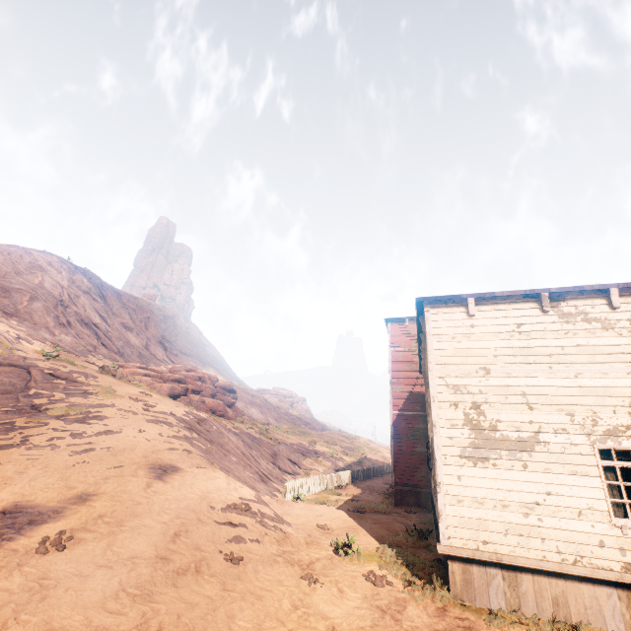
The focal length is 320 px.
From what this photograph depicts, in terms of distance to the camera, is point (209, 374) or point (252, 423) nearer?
point (252, 423)

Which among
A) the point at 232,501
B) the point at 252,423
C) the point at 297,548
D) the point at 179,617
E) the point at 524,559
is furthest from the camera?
the point at 252,423

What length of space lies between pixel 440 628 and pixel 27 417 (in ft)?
54.1

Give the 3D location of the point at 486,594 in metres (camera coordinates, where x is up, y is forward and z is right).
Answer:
(-5.95, 6.74, 3.66)

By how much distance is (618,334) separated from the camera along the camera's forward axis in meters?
7.66

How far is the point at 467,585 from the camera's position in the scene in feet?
22.6

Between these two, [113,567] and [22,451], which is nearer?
[113,567]

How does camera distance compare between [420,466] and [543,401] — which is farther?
[420,466]

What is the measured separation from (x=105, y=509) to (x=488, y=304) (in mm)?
11578

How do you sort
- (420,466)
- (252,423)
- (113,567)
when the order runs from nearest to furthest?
(113,567), (420,466), (252,423)

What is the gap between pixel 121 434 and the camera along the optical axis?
13.2m

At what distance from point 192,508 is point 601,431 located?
1051 cm

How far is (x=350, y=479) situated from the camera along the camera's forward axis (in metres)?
26.4

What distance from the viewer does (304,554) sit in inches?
351

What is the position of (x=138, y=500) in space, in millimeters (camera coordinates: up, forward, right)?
(-5173, 8828, -4952)

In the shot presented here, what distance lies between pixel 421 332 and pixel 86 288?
44444 millimetres

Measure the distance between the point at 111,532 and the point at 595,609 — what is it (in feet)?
33.4

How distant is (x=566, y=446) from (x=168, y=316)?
7341cm

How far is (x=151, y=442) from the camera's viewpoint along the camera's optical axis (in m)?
13.2

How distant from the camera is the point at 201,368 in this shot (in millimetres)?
64438

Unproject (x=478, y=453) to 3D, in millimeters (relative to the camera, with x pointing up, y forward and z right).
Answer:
(-3324, 7625, 3944)

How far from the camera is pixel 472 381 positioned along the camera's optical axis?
27.1 feet

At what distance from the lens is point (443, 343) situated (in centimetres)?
884
